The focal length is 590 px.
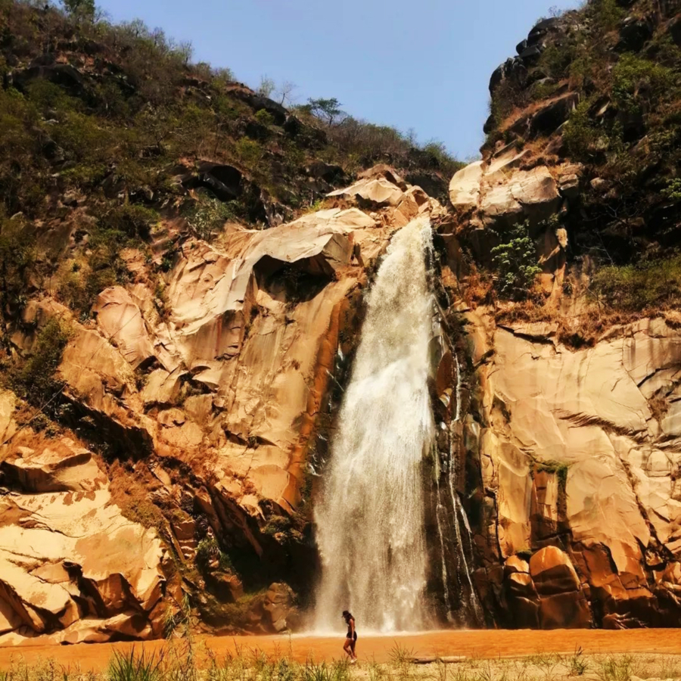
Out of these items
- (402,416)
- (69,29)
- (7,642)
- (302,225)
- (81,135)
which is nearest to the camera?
(7,642)

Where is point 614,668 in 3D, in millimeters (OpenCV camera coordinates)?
(4072, 4870, 8812)

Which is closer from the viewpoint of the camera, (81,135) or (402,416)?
(402,416)

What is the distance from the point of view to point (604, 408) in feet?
52.2

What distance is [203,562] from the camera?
682 inches

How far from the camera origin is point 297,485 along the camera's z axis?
58.5 ft

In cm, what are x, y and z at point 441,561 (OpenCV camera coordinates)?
(269, 588, 1582)

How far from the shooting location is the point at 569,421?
16.1 meters

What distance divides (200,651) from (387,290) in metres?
13.9

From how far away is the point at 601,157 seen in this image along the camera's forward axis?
22.2m

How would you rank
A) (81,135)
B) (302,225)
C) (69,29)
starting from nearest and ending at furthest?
1. (302,225)
2. (81,135)
3. (69,29)

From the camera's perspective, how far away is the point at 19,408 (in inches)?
794

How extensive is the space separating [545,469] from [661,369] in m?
4.17

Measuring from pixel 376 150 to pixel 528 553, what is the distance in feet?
124

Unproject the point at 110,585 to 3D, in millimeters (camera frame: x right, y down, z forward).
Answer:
(-5974, 6347, 15391)

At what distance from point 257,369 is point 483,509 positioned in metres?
9.26

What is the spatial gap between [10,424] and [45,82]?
2455 cm

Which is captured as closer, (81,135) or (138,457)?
(138,457)

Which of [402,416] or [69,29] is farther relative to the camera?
[69,29]

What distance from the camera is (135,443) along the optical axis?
19312 mm

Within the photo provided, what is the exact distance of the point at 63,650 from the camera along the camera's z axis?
13.9 meters

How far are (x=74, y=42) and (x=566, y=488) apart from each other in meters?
44.6

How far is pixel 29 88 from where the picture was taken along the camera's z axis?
34.5 m
